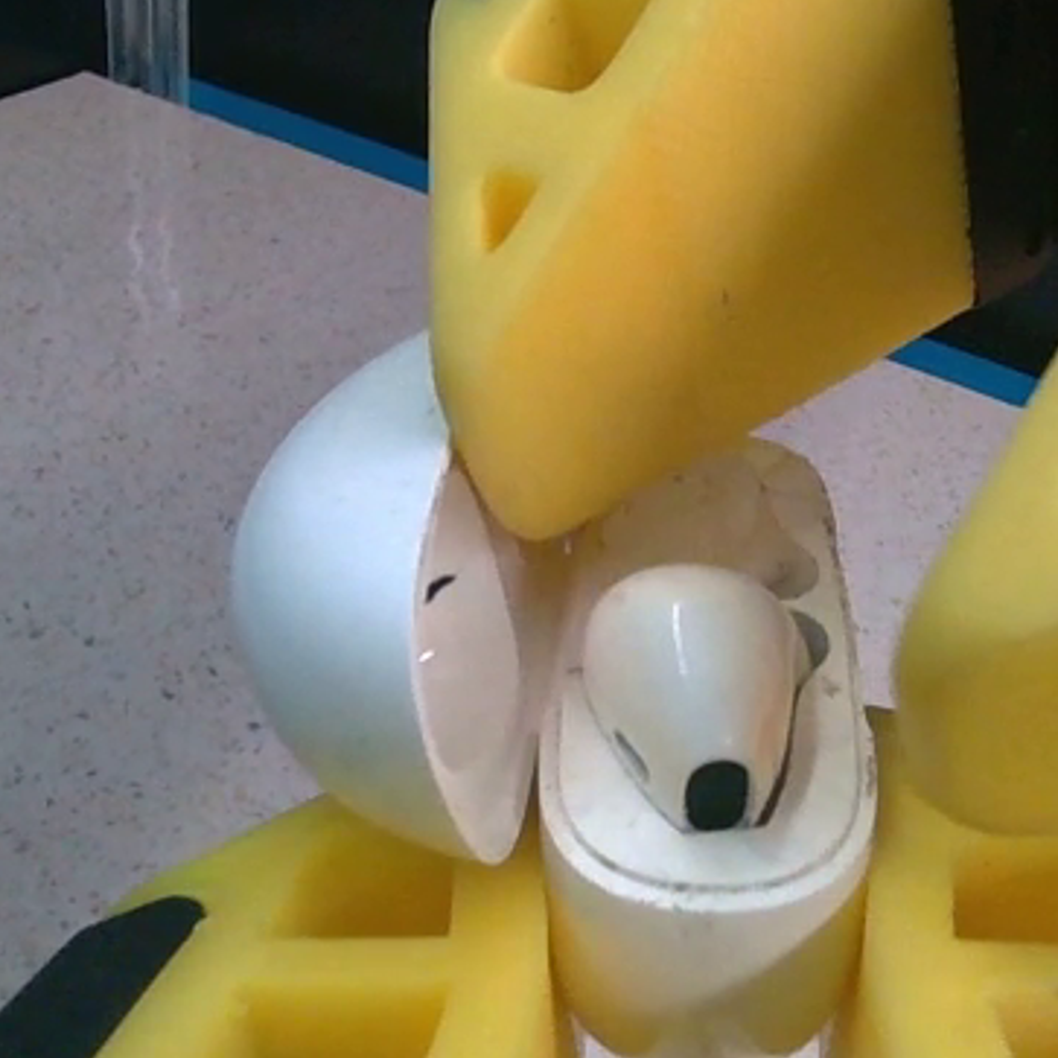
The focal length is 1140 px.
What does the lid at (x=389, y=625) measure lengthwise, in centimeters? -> 3 cm
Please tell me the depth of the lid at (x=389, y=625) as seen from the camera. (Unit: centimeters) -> 6 cm
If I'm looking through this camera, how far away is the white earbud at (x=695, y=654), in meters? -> 0.06 m
